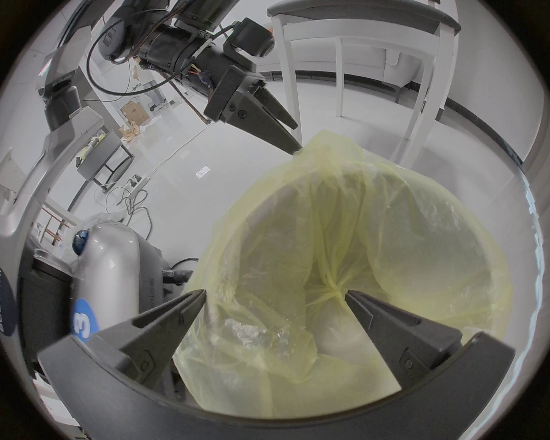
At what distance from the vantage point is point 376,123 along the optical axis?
0.531 meters

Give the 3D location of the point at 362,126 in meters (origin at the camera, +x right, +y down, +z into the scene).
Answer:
(0.387, -0.416, 0.531)

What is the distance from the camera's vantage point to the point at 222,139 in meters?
0.675

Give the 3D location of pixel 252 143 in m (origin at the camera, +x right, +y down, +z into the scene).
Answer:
(-0.098, -0.330, 0.592)

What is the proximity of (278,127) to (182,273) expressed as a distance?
28.9 centimetres

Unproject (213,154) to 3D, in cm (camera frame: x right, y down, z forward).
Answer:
(-28.0, -30.2, 61.7)

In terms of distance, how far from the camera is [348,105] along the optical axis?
655mm

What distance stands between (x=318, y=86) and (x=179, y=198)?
128.5cm

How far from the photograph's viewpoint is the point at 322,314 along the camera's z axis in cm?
23.0

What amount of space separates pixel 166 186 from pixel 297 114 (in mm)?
628

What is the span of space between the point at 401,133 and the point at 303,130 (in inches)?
17.75

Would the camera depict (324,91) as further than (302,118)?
Yes

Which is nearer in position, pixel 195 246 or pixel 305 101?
pixel 195 246

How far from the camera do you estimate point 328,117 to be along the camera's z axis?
23.98 inches

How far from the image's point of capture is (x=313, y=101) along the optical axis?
735 mm

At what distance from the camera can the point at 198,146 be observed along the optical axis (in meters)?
0.710

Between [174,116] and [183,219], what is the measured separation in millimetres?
1803

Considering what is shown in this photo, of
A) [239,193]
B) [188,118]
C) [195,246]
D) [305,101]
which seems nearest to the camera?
[195,246]

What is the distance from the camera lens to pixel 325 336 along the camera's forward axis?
0.730ft

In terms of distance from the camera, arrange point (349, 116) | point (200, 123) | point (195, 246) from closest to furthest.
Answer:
point (195, 246)
point (349, 116)
point (200, 123)

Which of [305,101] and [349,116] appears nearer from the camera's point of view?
[349,116]

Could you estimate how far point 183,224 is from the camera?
445 mm

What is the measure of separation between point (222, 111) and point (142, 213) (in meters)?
0.719
